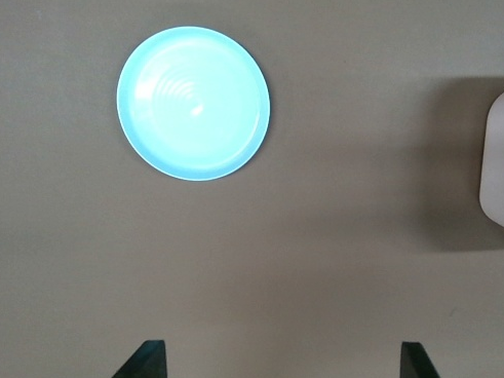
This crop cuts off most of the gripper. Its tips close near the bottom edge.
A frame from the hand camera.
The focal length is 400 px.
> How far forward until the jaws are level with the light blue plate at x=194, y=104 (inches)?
approximately 14.0 inches
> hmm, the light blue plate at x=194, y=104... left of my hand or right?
left
